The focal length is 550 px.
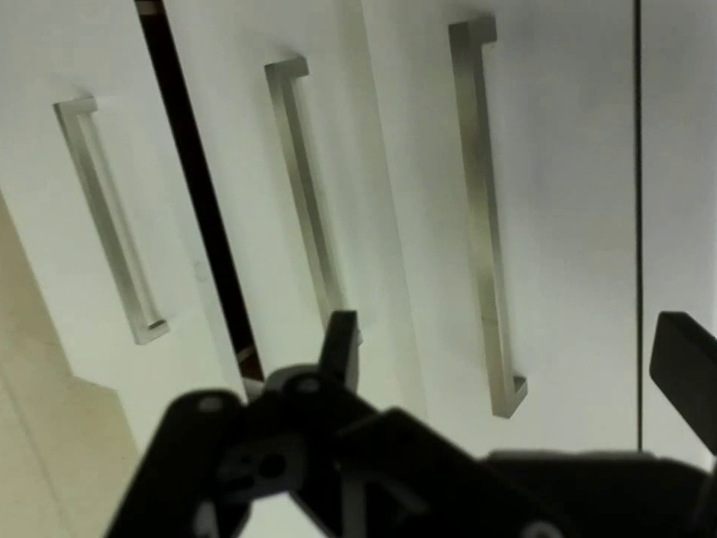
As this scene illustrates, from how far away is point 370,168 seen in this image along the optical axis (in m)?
0.414

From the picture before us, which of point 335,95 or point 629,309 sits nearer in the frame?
point 629,309

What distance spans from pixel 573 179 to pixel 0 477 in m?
1.028

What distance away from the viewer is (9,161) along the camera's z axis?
74.0cm

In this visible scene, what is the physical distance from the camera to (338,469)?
9.7cm

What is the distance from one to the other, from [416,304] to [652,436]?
0.175 m

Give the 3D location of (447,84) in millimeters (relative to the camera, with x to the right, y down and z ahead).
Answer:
(53, -110, 322)

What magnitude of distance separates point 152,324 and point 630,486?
0.632 m

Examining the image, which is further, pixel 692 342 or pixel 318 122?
pixel 318 122

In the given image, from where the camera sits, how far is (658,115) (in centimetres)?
25.9

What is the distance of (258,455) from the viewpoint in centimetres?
11.4

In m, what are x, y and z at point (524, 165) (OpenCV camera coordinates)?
(0.096, -0.060, 0.311)

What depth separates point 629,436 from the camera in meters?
0.335

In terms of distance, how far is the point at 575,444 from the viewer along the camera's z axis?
36.3 cm

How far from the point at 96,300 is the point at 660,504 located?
75.5 cm

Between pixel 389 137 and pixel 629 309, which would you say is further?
pixel 389 137

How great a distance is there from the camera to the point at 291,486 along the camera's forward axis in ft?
0.386

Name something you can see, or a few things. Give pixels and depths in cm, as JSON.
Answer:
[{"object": "lowest drawer", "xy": [16, 128], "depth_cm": 69.8}, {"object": "steel bar handle", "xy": [482, 217], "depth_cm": 30.6}]
